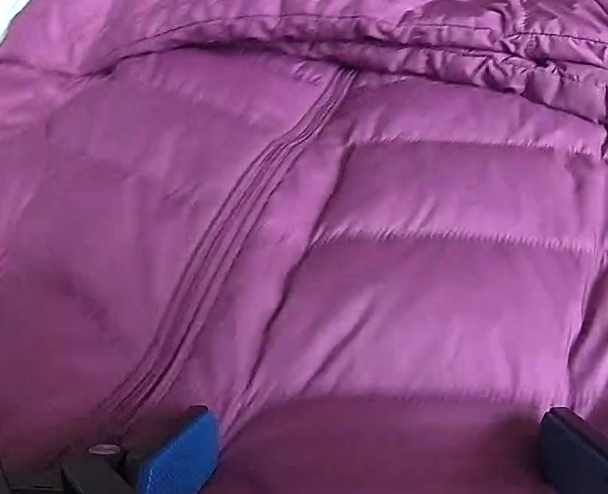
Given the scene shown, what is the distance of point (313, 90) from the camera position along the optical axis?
30.5 centimetres

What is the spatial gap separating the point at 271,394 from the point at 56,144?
19.7 cm

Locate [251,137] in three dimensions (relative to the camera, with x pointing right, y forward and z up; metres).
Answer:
(-0.025, 0.274, 0.051)

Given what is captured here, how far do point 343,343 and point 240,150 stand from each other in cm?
12.0

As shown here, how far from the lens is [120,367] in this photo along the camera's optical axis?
0.183m

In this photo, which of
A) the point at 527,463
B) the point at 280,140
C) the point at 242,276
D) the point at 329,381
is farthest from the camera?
the point at 280,140

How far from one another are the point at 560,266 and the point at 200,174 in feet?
0.502

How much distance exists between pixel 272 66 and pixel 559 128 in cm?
16.2

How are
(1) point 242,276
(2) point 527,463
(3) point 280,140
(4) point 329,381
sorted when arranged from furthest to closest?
(3) point 280,140, (1) point 242,276, (4) point 329,381, (2) point 527,463

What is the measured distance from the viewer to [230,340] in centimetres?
18.8

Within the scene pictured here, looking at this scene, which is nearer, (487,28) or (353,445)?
(353,445)

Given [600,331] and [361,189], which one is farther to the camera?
[361,189]

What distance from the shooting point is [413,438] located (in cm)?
15.4

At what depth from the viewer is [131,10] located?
378 mm

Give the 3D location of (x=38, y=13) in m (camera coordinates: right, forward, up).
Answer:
(-0.200, 0.383, 0.172)

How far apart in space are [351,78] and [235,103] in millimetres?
67

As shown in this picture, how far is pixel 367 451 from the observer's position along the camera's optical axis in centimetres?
15.2

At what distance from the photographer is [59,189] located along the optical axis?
0.262 metres

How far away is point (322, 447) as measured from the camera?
0.155m

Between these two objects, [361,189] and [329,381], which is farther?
[361,189]

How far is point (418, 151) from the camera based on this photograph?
25.7 cm

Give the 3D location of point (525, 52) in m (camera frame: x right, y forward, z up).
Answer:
(0.113, 0.288, 0.105)

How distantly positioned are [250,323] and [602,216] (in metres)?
0.147
